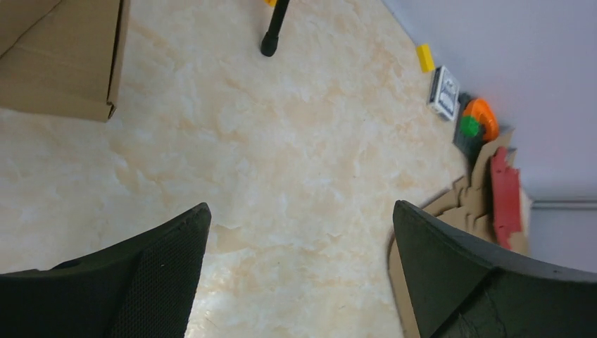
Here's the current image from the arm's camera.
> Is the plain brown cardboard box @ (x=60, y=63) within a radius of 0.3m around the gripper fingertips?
yes
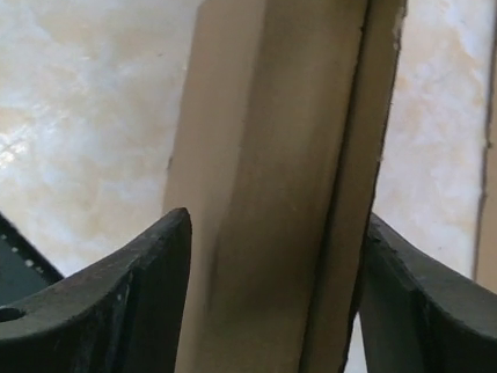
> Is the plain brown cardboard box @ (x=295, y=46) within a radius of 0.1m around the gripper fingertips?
yes
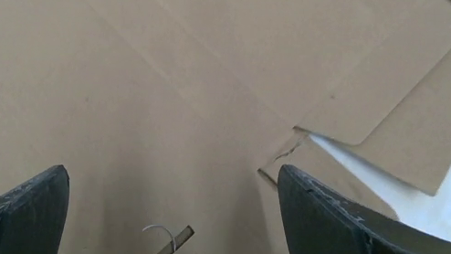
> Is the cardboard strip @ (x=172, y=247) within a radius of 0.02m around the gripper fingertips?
no
